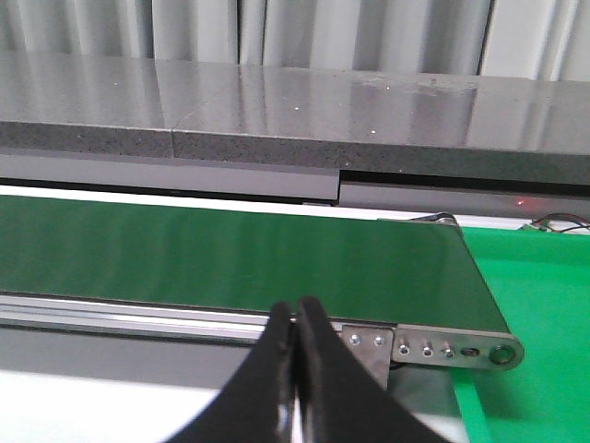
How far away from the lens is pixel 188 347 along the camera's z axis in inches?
14.69

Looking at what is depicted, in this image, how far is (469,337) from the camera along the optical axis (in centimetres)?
29.2

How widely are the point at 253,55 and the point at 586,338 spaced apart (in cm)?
100.5

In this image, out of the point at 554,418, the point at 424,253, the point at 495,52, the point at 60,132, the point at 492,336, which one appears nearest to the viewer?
the point at 492,336

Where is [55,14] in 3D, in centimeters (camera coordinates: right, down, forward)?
(-63.0, -52.3, 122.1)

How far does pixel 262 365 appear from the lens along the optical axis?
0.269ft

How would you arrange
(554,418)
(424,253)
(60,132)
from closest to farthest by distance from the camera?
(554,418), (424,253), (60,132)

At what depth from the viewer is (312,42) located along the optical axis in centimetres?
120.6

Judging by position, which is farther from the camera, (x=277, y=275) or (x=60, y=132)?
(x=60, y=132)

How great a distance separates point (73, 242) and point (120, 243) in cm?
3.8

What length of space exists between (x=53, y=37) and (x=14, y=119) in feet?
2.526

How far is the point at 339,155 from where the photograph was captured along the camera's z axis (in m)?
0.587

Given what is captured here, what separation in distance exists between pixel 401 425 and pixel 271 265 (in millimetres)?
297

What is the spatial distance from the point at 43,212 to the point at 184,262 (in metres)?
0.166

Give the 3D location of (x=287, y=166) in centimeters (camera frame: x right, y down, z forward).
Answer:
(-0.7, -5.9, 60.7)

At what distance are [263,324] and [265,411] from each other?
9.56 inches

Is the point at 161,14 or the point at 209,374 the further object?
the point at 161,14

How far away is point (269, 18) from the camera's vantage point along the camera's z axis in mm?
1135

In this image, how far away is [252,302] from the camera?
0.315 m

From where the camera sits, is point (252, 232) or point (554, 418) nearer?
point (554, 418)

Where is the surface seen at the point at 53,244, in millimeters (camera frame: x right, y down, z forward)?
(-195, 27, 374)

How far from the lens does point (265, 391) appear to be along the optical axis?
74 mm

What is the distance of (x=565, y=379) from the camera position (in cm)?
34.9
